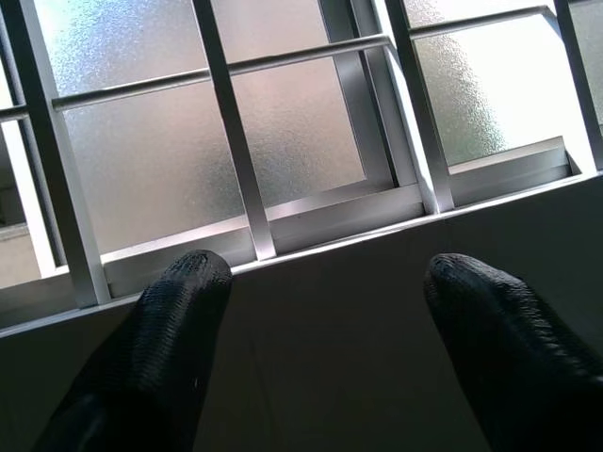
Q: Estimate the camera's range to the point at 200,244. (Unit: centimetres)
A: About 44.4 cm.
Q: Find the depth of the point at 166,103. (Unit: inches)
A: About 18.8 in.
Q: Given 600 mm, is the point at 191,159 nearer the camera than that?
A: Yes.
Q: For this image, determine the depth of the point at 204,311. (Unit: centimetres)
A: About 8.1 cm.
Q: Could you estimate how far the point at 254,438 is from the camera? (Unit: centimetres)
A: About 35.1 cm.
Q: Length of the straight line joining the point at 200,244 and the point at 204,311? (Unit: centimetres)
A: About 37.7 cm.
